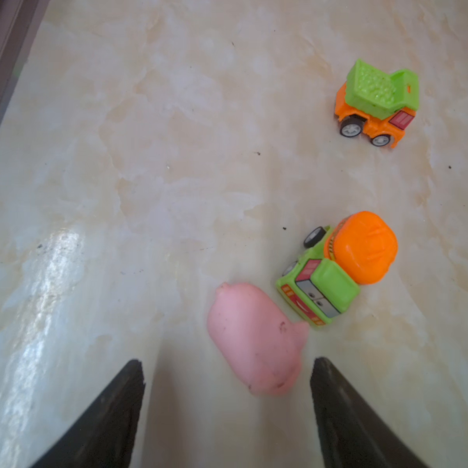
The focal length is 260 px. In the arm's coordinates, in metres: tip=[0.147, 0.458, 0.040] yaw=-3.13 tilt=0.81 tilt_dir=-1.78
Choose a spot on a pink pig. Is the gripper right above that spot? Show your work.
Pink pig: pixel (259, 342)
Spot straight below the gripper: (211, 359)
Gap right in the picture ≈ 0.013 m
Gap up in the picture ≈ 0.009 m
Picture right, in the arm's axes = (cos(yaw), sin(yaw)) = (cos(-3.13), sin(-3.13)) = (-1.000, -0.012)
Picture up, in the arm's axes = (-sin(yaw), cos(yaw)) = (0.012, -1.000)
Move = gap right × picture right + gap up × picture up = 0.013 × (-1.000, -0.012) + 0.009 × (0.012, -1.000) = (-0.013, -0.009) m
New position = tip + move = (0.147, 0.458) + (-0.013, -0.009) = (0.134, 0.449) m
Distance to move = √((-0.013)² + (-0.009)²) = 0.016 m
Lined up (within 0.02 m)? 0.016 < 0.02, so yes
